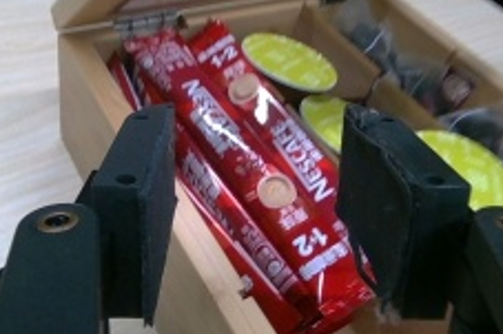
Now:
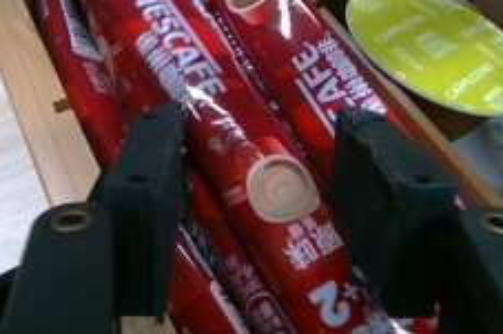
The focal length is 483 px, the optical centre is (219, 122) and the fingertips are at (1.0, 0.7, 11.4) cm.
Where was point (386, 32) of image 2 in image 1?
[323, 121]
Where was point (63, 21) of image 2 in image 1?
[132, 97]
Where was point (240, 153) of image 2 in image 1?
[253, 174]
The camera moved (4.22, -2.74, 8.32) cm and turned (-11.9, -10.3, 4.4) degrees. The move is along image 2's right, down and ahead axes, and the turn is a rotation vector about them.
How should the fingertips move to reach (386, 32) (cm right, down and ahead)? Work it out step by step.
Match in image 1: (323, 121)
Lens distortion: small
With the camera's turn undone = (323, 121) rotated by (11.9, 10.3, -4.4) degrees = (418, 4)
Shift in x = 418 − 386 = 32 px
Pixels from centre = 418 − 219 = 199 px
Depth = (focal length × move right − pixels from centre × move ahead) / shift = (483 × 4.22 − 199 × 8.32) / 32 = (2038.26 − 1655.68) / 32 = 382.58 / 32 = 12.0 cm
Right of the camera = (x − centre x) × depth / focal length = (386 − 219) × 12.0 / 483 = 4.1 cm
Down from the camera = (y − centre y) × depth / focal length = (32 − 122) × 12.0 / 483 = -2.2 cm
Offset = (right, down, depth) − fingertips = (4.1, -2.2, 12.0) − (1.0, 0.7, 11.4) = (3.1, -2.9, 0.6) cm
Between the fingers? no
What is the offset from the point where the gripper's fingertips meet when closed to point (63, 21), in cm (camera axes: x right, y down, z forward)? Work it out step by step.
Match in image 1: (132, 97)
Lens distortion: small
With the camera's turn undone = (132, 97) rotated by (11.9, 10.3, -4.4) degrees = (213, -1)
Shift in x = 213 − 63 = 150 px
Pixels from centre = 213 − 219 = -6 px
Depth = (focal length × move right − pixels from centre × move ahead) / shift = (483 × 4.22 − (-6) × 8.32) / 150 = (2038.26 − (-49.92)) / 150 = 2088.18 / 150 = 13.9 cm
Right of the camera = (x − centre x) × depth / focal length = (63 − 219) × 13.9 / 483 = -4.5 cm
Down from the camera = (y − centre y) × depth / focal length = (21 − 122) × 13.9 / 483 = -2.9 cm
Offset = (right, down, depth) − fingertips = (-4.5, -2.9, 13.9) − (1.0, 0.7, 11.4) = (-5.5, -3.6, 2.5) cm
Between the fingers? no
